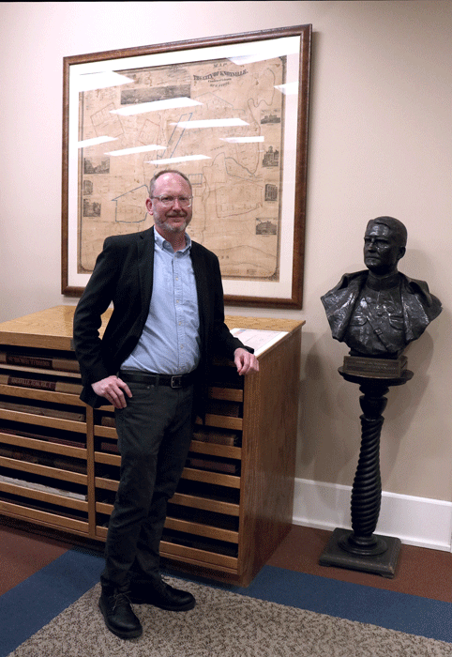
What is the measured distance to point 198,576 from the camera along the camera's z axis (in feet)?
8.45

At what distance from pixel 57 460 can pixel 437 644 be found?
1750mm

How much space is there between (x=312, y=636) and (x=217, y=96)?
2479mm

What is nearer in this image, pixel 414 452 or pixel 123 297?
pixel 123 297

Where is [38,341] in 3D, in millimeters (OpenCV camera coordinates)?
(-850, 57, 2709)

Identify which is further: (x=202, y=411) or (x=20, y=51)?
(x=20, y=51)

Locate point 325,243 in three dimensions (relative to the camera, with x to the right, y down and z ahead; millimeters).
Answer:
(492, -418, 2941)

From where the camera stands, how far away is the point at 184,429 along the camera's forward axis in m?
2.33

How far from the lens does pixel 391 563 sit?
8.66ft

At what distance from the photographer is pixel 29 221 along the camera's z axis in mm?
3590

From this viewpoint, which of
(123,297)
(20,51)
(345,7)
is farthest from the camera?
(20,51)

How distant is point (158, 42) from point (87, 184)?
0.84m

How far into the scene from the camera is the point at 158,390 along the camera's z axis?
2197mm

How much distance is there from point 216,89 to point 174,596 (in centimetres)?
237

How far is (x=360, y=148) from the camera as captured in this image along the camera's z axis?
2.83 m

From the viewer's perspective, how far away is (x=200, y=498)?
248 cm

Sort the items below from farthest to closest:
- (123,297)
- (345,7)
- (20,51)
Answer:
1. (20,51)
2. (345,7)
3. (123,297)

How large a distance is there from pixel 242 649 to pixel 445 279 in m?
1.79

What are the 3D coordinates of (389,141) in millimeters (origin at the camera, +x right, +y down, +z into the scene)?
(763, -872, 2781)

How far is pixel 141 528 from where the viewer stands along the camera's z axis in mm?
2322

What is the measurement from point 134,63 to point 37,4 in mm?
791

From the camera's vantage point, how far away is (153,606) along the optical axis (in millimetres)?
2346

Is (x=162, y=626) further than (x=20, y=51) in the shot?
No
